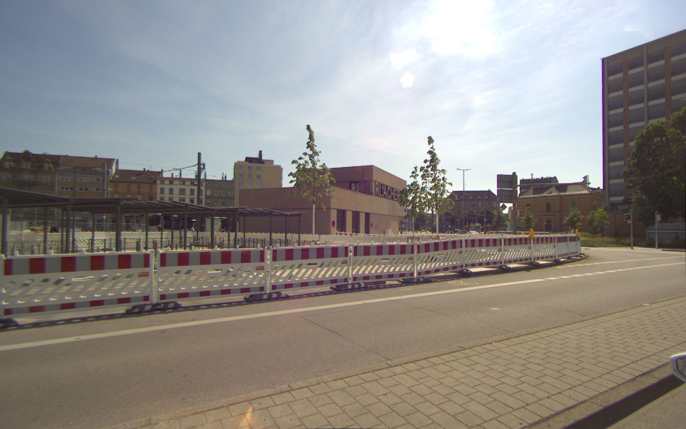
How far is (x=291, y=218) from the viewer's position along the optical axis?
1120 inches

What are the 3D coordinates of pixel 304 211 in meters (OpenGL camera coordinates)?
(-3.23, 0.42, -27.91)

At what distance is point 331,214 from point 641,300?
22111mm

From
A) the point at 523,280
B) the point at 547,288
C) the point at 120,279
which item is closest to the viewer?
the point at 547,288

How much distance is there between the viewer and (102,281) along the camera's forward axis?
416 inches

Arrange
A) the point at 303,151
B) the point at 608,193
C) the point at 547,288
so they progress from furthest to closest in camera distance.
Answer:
the point at 608,193
the point at 303,151
the point at 547,288

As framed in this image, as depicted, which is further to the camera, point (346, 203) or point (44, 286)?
point (346, 203)

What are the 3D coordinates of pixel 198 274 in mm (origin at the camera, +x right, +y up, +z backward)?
(-5102, -1899, -12206)

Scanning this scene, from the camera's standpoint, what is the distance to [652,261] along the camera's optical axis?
1413cm

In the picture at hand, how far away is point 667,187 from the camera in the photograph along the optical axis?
4440 centimetres

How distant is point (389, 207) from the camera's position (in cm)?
4105

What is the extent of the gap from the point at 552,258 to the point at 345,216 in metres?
17.4

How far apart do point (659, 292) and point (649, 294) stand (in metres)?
0.54

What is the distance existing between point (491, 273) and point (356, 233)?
45.4 ft

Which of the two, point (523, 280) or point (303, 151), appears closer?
point (523, 280)

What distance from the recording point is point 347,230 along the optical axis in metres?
26.6

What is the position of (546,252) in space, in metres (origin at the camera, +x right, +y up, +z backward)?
(8.46, -1.44, -14.79)

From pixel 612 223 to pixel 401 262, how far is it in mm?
69160

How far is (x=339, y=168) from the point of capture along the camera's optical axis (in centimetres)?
3687

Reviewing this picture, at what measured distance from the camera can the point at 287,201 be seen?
28.6 m

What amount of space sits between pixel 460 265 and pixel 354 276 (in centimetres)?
398

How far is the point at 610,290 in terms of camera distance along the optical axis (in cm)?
782

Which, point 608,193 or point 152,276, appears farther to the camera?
point 608,193
